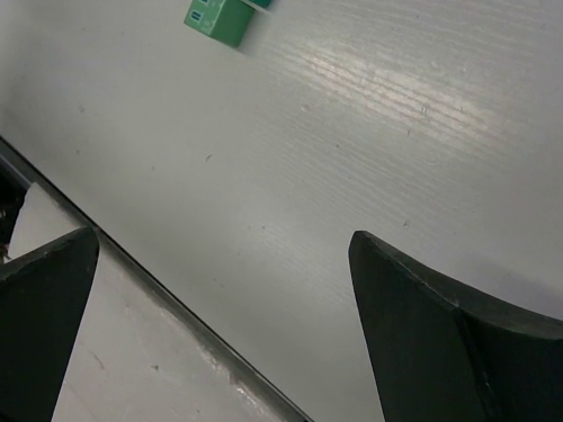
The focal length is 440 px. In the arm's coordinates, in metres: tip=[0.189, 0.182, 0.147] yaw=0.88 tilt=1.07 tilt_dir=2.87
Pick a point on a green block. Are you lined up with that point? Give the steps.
Green block: at (220, 16)
Where the gripper would land if lowered vertically: (366, 226)
Gap right in the image: about -0.082 m
Gap up in the image: about 0.134 m
Image right, in the arm's axes = (cos(yaw), sin(yaw)) = (cos(0.88), sin(0.88)) = (0.637, 0.771)
Image up, in the arm's axes = (-sin(yaw), cos(yaw)) = (-0.771, 0.637)
Move = gap right * image right + gap up * image up = -0.082 * (0.637, 0.771) + 0.134 * (-0.771, 0.637) = (-0.156, 0.022) m
New position = tip + move = (0.189, 0.182) + (-0.156, 0.022) = (0.033, 0.204) m
Length of the move = sqrt((-0.156)^2 + 0.022^2) = 0.158 m
Lined up (within 0.02 m)? 0.158 >= 0.02, so no
